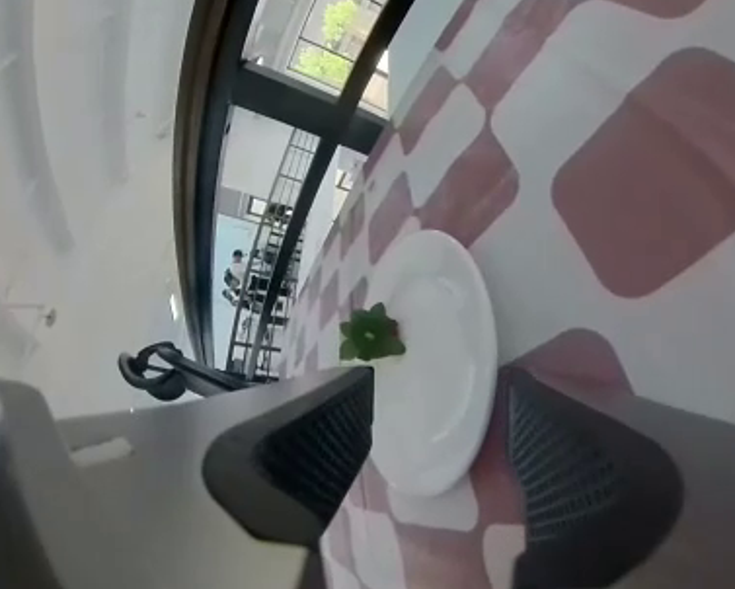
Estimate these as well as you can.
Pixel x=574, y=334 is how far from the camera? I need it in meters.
0.092m

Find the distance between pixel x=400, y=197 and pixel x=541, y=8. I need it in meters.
0.189m

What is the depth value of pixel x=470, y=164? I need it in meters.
0.165m

